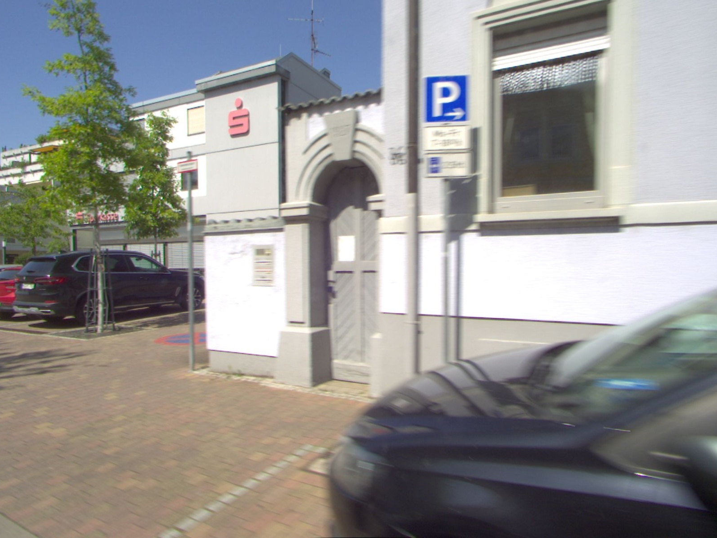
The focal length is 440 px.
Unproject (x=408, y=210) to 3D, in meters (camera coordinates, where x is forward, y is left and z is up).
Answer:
(4.44, -0.50, 0.57)

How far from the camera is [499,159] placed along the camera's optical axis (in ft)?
14.1

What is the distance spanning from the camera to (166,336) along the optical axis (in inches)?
339

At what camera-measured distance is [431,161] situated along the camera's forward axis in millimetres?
4021

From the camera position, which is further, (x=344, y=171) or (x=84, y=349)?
(x=84, y=349)

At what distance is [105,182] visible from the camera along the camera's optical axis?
1014 cm

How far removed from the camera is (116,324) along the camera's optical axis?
10.3m

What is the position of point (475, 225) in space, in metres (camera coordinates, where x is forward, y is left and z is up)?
(4.22, -1.13, 0.40)

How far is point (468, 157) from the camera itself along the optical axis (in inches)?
156

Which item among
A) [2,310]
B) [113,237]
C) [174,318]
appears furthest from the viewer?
[113,237]

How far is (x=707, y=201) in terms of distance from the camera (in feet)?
11.2

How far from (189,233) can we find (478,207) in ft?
66.3

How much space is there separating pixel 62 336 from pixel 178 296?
4168 mm

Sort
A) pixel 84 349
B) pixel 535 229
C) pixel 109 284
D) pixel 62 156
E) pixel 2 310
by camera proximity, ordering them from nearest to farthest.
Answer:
pixel 535 229 → pixel 84 349 → pixel 62 156 → pixel 109 284 → pixel 2 310

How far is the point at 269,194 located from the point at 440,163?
16.1 metres

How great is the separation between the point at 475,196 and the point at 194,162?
12.7 ft

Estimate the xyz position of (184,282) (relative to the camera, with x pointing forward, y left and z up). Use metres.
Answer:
(12.93, 5.09, -0.37)

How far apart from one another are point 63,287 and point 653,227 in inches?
447

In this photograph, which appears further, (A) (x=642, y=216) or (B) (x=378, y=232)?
(B) (x=378, y=232)

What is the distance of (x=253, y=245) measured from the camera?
5.71m

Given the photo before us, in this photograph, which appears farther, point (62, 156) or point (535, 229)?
point (62, 156)

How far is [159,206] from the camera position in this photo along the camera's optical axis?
1595 cm

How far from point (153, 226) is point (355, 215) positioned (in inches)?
491
